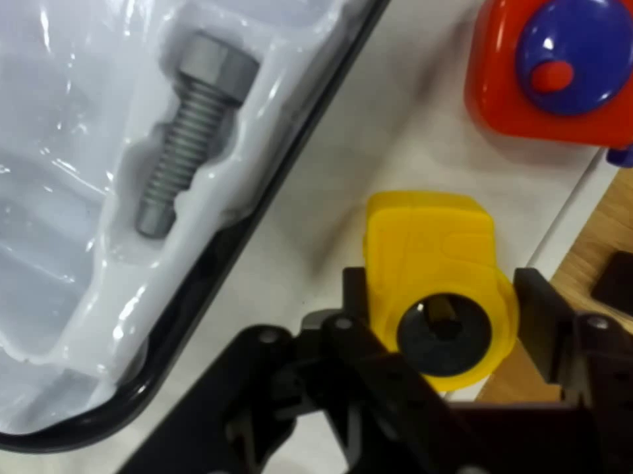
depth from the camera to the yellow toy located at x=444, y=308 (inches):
6
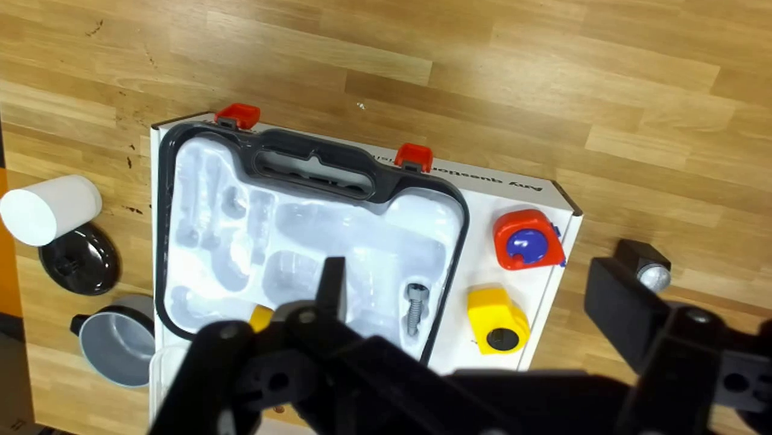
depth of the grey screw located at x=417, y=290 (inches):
16
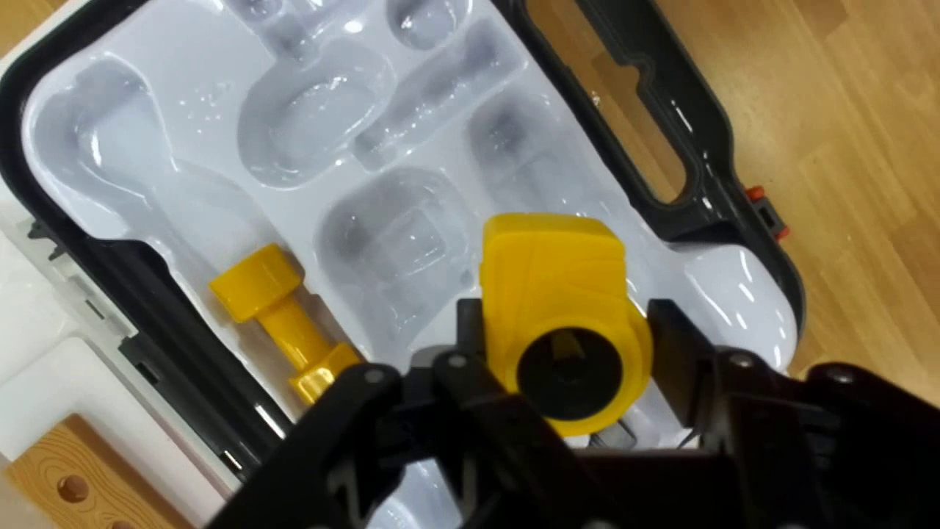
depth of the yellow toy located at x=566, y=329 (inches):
6
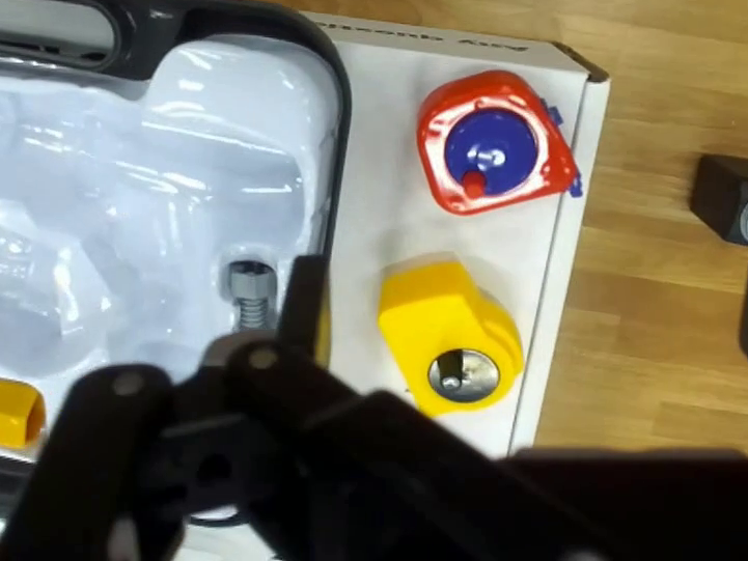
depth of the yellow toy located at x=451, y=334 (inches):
12
